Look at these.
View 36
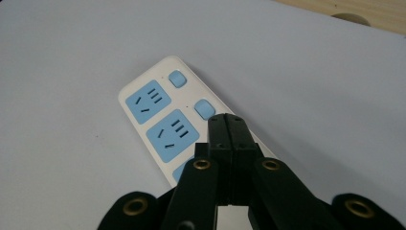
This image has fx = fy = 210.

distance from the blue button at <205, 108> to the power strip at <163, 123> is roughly 37 mm
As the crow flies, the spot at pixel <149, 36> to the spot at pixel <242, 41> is 119 mm.
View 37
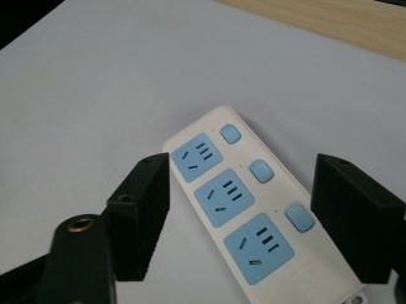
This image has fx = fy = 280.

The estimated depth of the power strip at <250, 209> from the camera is 187 mm.
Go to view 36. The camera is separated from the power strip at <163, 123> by 171 mm.
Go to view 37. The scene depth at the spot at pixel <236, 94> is 276 mm.
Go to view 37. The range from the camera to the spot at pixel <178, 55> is 333 mm.
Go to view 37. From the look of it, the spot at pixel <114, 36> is 395 mm from the camera.
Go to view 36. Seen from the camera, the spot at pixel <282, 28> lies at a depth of 225 mm.
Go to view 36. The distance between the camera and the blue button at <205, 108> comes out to 168 mm.
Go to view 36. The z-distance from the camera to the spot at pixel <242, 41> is 228 mm.
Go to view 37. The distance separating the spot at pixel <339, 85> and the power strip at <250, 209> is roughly 148 mm.
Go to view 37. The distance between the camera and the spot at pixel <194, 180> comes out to 211 mm.
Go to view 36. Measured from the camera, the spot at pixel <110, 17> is 303 mm away.
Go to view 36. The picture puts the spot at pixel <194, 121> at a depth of 166 mm.
